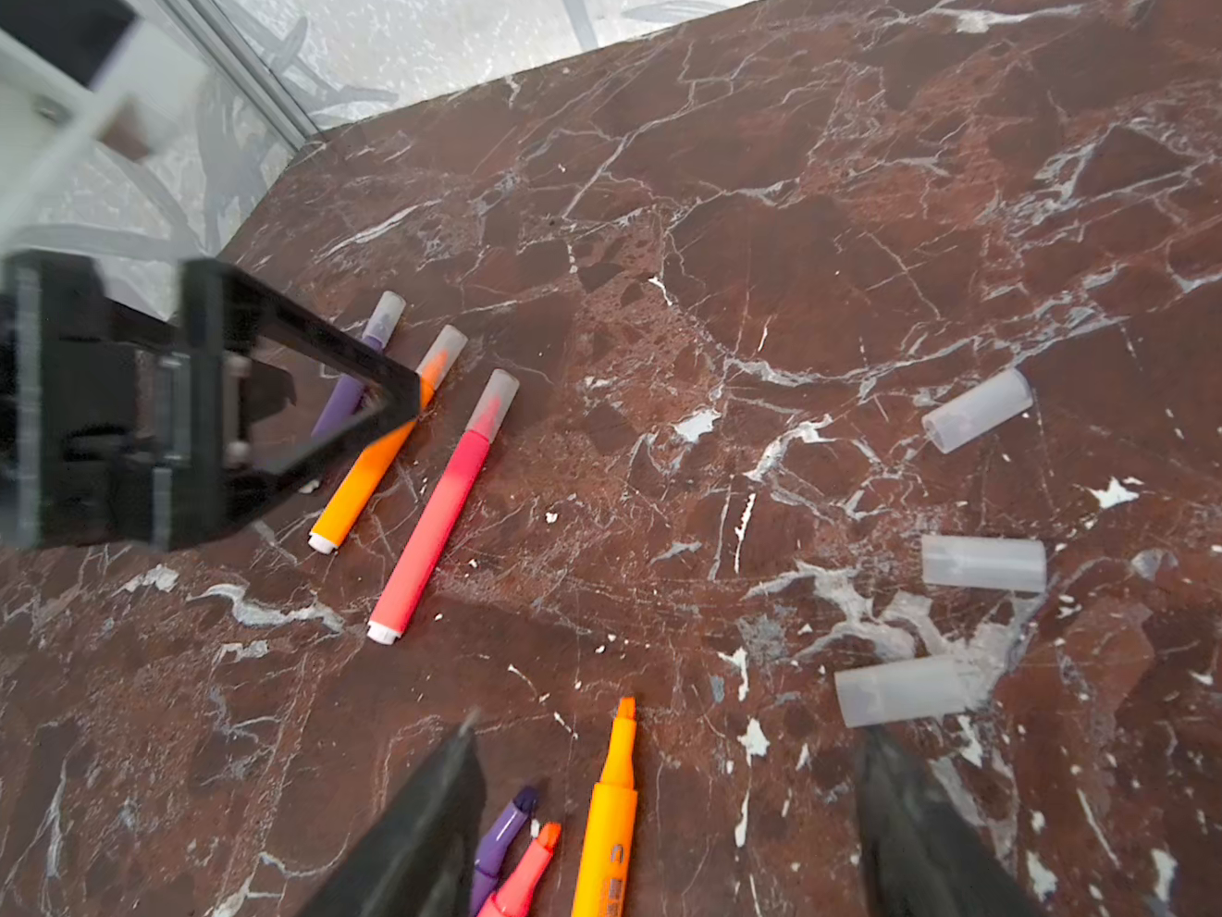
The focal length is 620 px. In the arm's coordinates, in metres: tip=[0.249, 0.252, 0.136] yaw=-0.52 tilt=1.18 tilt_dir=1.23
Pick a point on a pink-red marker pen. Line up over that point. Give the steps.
Pink-red marker pen: pixel (394, 610)
Spot straight below the gripper: (828, 845)
Gap right in the image ≈ -0.175 m
Gap up in the image ≈ 0.084 m
Image right, in the arm's axes = (cos(yaw), sin(yaw)) = (cos(-0.52), sin(-0.52)) = (0.868, -0.497)
Image up, in the arm's axes = (-sin(yaw), cos(yaw)) = (0.497, 0.868)
Move = gap right × image right + gap up × image up = -0.175 × (0.868, -0.497) + 0.084 × (0.497, 0.868) = (-0.110, 0.160) m
Target = tip + move = (0.249, 0.252) + (-0.110, 0.160) = (0.139, 0.412) m
Distance to move = √((-0.110)² + 0.160²) = 0.194 m
Lined up before the move (within 0.02 m)? 0.194 ≥ 0.02, so no
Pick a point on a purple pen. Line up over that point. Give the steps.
Purple pen: pixel (492, 848)
Spot straight below the gripper: (828, 845)
Gap right in the image ≈ -0.012 m
Gap up in the image ≈ -0.013 m
Image right, in the arm's axes = (cos(yaw), sin(yaw)) = (cos(-0.52), sin(-0.52)) = (0.868, -0.497)
Image up, in the arm's axes = (-sin(yaw), cos(yaw)) = (0.497, 0.868)
Move = gap right × image right + gap up × image up = -0.012 × (0.868, -0.497) + (-0.013) × (0.497, 0.868) = (-0.017, -0.005) m
Target = tip + move = (0.249, 0.252) + (-0.017, -0.005) = (0.232, 0.247) m
Distance to move = √((-0.017)² + (-0.005)²) = 0.018 m
Lined up before the move (within 0.02 m)? 0.018 < 0.02, so yes
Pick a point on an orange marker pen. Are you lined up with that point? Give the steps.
Orange marker pen: pixel (598, 910)
Spot straight below the gripper: (828, 845)
Gap right in the image ≈ -0.068 m
Gap up in the image ≈ -0.015 m
Image right, in the arm's axes = (cos(yaw), sin(yaw)) = (cos(-0.52), sin(-0.52)) = (0.868, -0.497)
Image up, in the arm's axes = (-sin(yaw), cos(yaw)) = (0.497, 0.868)
Move = gap right × image right + gap up × image up = -0.068 × (0.868, -0.497) + (-0.015) × (0.497, 0.868) = (-0.066, 0.021) m
Target = tip + move = (0.249, 0.252) + (-0.066, 0.021) = (0.183, 0.273) m
Distance to move = √((-0.066)² + 0.021²) = 0.069 m
Lined up (within 0.02 m)? 0.069 ≥ 0.02, so no
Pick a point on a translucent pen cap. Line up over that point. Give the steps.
Translucent pen cap: pixel (499, 394)
Spot straight below the gripper: (828, 845)
Gap right in the image ≈ -0.140 m
Gap up in the image ≈ 0.188 m
Image right, in the arm's axes = (cos(yaw), sin(yaw)) = (cos(-0.52), sin(-0.52)) = (0.868, -0.497)
Image up, in the arm's axes = (-sin(yaw), cos(yaw)) = (0.497, 0.868)
Move = gap right × image right + gap up × image up = -0.140 × (0.868, -0.497) + 0.188 × (0.497, 0.868) = (-0.028, 0.233) m
Target = tip + move = (0.249, 0.252) + (-0.028, 0.233) = (0.221, 0.485) m
Distance to move = √((-0.028)² + 0.233²) = 0.235 m
Lined up before the move (within 0.02 m)? 0.235 ≥ 0.02, so no
